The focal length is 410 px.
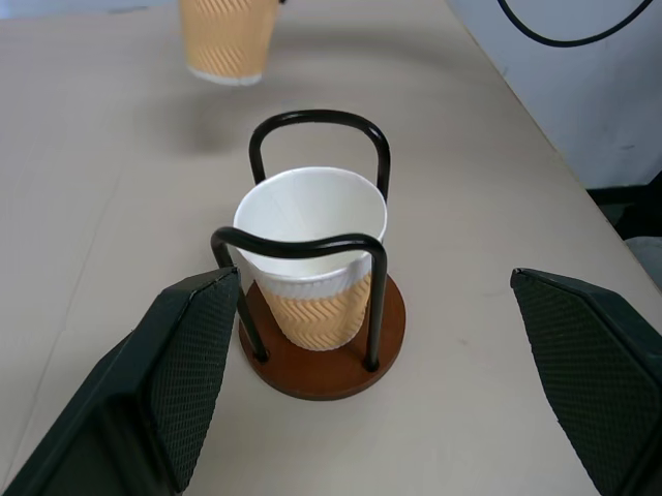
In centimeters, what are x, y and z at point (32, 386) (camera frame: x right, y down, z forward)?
(-17.6, 8.1, 23.6)

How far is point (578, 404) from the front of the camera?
3.03 inches

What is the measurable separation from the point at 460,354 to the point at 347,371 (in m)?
0.072

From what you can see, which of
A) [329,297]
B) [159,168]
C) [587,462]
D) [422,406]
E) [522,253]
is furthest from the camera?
[159,168]

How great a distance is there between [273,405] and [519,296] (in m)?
0.168

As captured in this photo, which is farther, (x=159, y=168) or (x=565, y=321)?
(x=159, y=168)

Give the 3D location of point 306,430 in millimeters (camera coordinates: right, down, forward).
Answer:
(-13, 98, 220)

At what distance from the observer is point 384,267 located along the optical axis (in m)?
0.160

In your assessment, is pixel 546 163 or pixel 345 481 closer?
pixel 345 481

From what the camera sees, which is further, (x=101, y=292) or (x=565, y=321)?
(x=101, y=292)

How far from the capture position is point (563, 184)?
0.328 metres

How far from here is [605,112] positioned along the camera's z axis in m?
0.963

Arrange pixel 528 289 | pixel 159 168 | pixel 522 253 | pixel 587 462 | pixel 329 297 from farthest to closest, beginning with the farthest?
pixel 159 168
pixel 522 253
pixel 329 297
pixel 528 289
pixel 587 462

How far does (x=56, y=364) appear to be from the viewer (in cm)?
24.4

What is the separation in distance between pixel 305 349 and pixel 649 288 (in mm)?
228

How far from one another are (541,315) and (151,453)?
0.082 m

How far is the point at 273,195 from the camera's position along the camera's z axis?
206 millimetres

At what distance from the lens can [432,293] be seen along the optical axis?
0.267 metres

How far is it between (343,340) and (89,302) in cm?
17.6

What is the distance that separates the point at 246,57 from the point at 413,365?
0.740ft

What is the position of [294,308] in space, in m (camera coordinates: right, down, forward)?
(-0.017, 0.027, 0.188)

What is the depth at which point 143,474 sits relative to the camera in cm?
6.3

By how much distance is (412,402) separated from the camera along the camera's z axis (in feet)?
0.752
